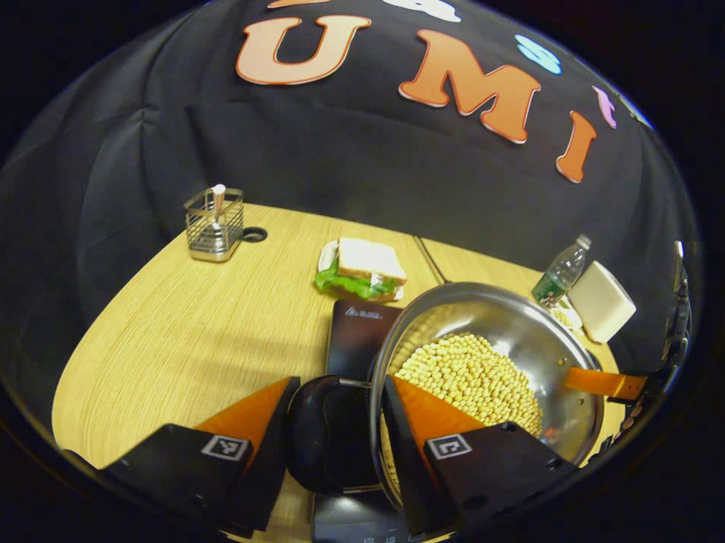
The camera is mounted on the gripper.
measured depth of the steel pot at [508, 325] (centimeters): 24.2
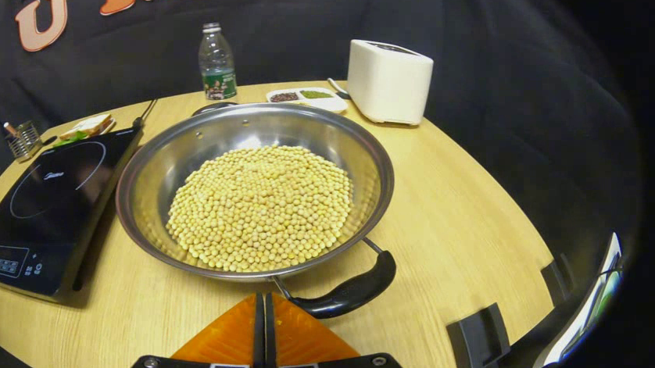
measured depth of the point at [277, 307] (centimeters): 10.9
